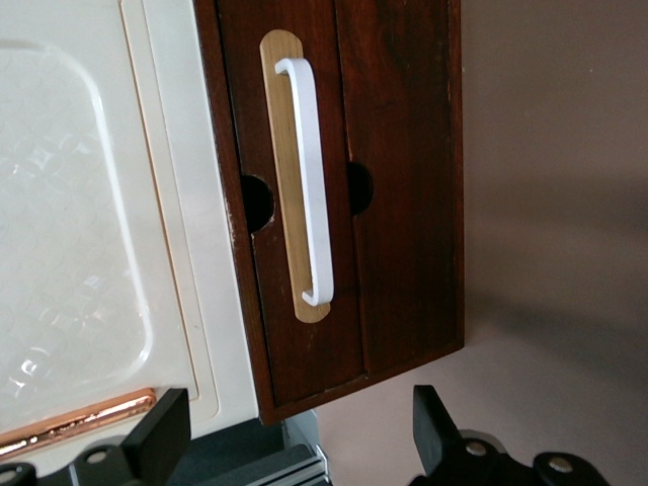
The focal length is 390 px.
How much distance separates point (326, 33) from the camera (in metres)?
0.263

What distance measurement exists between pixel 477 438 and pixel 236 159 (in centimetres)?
21.1

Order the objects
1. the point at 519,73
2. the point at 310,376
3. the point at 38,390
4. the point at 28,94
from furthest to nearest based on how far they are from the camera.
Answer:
the point at 310,376, the point at 519,73, the point at 38,390, the point at 28,94

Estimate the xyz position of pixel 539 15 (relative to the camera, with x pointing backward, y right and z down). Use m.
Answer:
(-0.247, 0.134, -0.147)

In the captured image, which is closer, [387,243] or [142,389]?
[142,389]

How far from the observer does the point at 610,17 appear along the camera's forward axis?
0.213 meters

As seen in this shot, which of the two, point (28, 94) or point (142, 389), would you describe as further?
point (142, 389)

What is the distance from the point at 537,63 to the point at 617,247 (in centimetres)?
12.8

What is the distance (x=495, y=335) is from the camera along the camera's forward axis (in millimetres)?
339

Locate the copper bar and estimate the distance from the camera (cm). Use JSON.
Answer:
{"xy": [82, 423], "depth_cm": 25.0}

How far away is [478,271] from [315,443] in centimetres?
68.1

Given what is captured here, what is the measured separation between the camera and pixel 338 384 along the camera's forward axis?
33.3 centimetres

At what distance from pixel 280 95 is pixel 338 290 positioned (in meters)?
0.148

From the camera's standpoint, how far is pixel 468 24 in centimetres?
29.7

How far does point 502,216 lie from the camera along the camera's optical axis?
30.6 centimetres

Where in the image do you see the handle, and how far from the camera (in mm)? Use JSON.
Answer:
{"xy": [311, 181], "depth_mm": 250}

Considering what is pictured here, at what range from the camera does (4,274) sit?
22.3 cm

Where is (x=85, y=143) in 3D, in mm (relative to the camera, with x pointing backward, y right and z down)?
(-224, -138, -60)

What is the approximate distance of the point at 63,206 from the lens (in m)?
0.226
